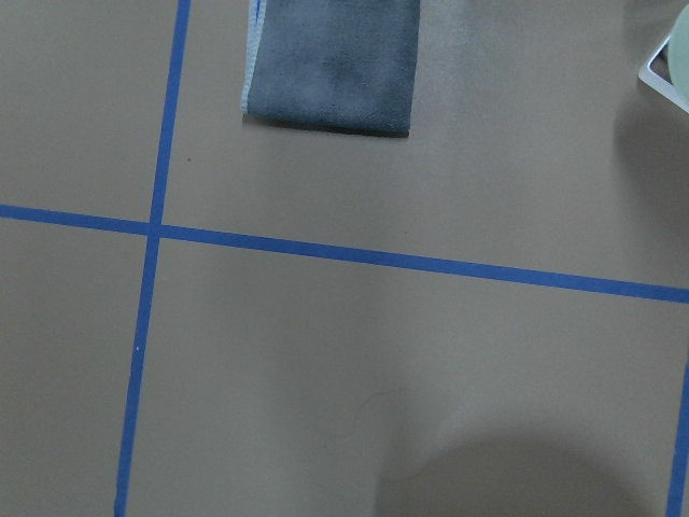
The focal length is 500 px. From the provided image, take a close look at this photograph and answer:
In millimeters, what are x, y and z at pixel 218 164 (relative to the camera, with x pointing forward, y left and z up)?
(379, 97, 71)

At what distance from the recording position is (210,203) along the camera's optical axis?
0.380 metres

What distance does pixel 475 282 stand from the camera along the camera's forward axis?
0.359 metres

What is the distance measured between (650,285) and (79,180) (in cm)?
43.2

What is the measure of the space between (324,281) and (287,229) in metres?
0.048

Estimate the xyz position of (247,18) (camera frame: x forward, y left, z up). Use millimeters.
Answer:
(377, 75, 180)

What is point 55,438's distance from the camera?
0.393 m

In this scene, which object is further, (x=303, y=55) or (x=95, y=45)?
(x=95, y=45)

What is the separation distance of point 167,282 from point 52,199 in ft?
0.380

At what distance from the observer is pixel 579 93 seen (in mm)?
351

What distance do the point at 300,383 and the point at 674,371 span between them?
10.38 inches

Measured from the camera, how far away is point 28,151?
15.59 inches

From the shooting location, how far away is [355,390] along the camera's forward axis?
0.368m

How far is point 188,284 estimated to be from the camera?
0.382 metres

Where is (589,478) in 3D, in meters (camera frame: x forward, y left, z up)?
(0.350, -0.172, -0.156)

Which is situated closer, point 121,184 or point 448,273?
point 448,273

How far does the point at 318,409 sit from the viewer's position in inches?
14.61

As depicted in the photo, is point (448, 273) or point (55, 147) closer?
point (448, 273)

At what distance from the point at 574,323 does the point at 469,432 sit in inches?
4.23

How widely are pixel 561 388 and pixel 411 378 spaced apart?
0.345ft

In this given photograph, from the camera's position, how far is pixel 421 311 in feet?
1.191
